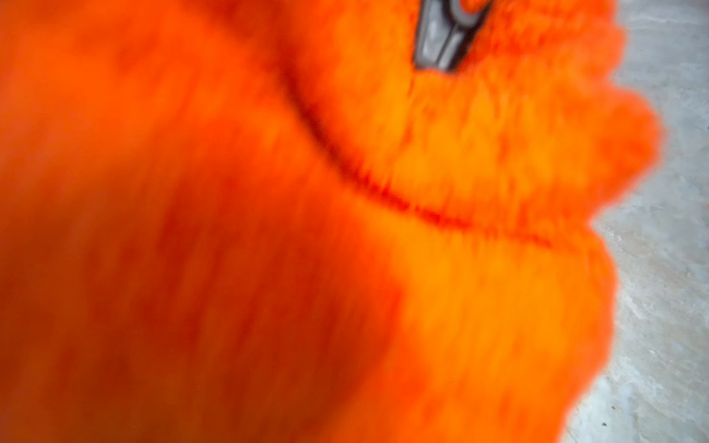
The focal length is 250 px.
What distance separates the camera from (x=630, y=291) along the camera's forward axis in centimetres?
20.8

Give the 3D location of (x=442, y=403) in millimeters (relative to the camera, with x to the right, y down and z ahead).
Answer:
(15, 27, 41)

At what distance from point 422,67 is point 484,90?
0.013 metres

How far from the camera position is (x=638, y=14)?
29.5 cm

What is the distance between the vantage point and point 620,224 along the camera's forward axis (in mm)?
226

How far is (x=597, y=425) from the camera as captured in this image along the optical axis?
0.187 metres

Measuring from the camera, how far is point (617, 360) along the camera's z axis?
0.196 metres

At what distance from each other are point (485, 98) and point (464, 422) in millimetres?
53

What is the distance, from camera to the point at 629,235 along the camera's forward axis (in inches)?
8.73

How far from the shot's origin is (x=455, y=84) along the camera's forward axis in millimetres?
48

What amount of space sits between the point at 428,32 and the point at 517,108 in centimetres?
2.3

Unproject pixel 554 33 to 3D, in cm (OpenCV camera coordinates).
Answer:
(3.7, -3.3, 4.5)

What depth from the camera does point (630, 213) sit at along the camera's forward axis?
22.7 centimetres

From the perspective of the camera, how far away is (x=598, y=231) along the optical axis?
0.740ft

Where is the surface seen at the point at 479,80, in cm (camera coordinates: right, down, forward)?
(2.5, -2.6, 4.7)

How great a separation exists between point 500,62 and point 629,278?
0.276m
